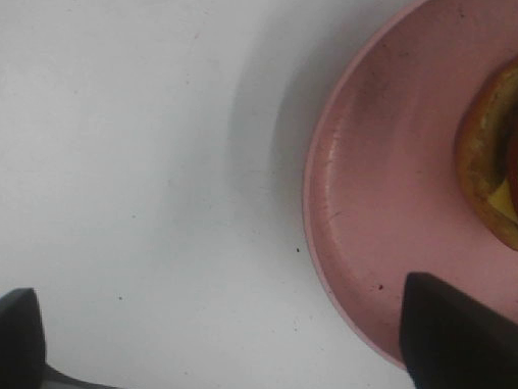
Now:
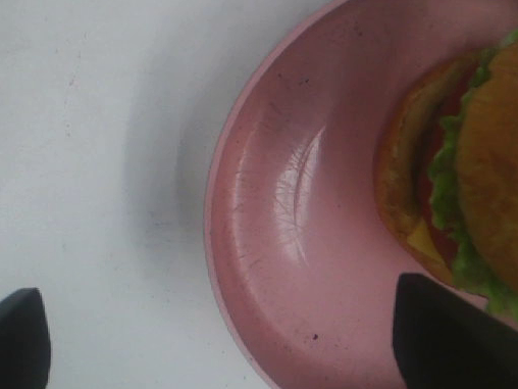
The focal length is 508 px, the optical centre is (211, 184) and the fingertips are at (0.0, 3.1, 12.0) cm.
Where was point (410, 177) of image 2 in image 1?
[495, 146]
